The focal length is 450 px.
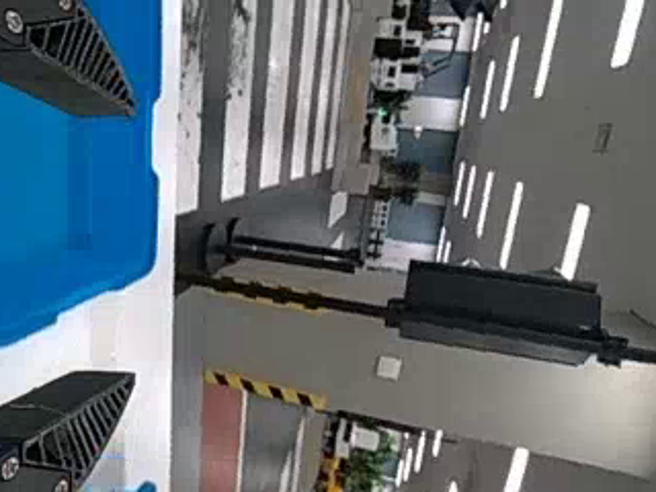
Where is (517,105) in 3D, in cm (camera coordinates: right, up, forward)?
(297.4, 221.8, 716.9)

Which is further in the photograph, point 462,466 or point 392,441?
point 392,441

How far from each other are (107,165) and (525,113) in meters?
7.150

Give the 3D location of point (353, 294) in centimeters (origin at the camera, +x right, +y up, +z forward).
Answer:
(15.2, -29.7, 275.5)

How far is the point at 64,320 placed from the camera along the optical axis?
1.593ft

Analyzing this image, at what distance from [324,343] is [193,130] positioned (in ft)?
4.670

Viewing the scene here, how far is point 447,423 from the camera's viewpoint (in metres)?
2.614

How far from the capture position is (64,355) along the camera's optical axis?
0.492m

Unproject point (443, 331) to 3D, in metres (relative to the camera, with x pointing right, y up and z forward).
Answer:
(0.465, -0.345, 1.830)

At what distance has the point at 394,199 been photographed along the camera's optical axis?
43.143 feet

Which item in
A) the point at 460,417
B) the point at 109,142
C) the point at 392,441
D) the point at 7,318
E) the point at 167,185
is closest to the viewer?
the point at 7,318

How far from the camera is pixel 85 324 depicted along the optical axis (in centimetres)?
52.0

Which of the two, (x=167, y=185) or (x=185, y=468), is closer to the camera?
(x=167, y=185)

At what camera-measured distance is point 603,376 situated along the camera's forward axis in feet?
7.838

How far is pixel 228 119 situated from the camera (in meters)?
2.676

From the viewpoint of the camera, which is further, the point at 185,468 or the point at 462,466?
the point at 462,466

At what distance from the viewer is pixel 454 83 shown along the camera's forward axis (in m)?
12.065

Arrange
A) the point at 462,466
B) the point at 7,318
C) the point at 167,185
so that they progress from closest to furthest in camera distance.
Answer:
the point at 7,318 → the point at 167,185 → the point at 462,466

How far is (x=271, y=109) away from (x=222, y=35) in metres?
1.051

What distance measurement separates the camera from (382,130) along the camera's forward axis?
9347mm

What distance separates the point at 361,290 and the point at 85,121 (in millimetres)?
2434

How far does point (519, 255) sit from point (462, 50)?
7.956 meters

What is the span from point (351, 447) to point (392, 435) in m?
0.961
